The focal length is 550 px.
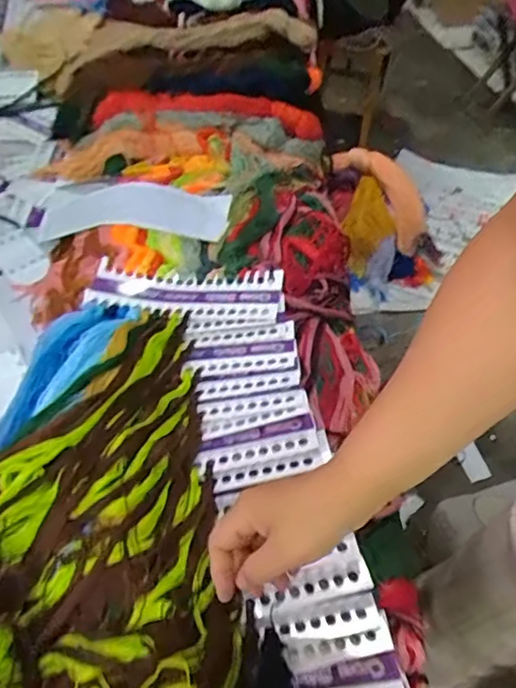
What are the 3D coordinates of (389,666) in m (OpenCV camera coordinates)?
(0.109, 0.268, 0.459)

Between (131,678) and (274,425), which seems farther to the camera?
(274,425)

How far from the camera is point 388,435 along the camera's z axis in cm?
37.9

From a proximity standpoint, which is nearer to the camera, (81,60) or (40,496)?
(40,496)

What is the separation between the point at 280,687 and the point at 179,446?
22.4cm

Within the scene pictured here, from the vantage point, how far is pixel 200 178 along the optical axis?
0.891 m

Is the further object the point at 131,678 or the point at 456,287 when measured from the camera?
the point at 131,678

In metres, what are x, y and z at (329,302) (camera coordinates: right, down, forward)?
(0.097, -0.057, 0.753)

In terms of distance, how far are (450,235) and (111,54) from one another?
1241mm

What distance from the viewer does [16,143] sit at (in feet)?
3.364

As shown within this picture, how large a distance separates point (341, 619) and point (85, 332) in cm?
40.0

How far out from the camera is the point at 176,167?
902 millimetres

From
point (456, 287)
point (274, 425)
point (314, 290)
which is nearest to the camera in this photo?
point (456, 287)

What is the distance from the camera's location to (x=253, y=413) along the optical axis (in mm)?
570

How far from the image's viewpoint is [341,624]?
1.562 ft

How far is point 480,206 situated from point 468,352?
1785 mm

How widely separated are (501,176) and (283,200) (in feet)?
4.708

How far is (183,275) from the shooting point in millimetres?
718

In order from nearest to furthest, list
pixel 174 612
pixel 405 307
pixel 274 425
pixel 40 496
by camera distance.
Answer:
1. pixel 174 612
2. pixel 40 496
3. pixel 274 425
4. pixel 405 307

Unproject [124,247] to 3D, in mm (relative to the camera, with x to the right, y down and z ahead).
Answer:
(-176, -127, 727)

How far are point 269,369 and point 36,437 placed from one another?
246 mm

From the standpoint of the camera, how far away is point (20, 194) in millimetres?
898

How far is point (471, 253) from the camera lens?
360 mm
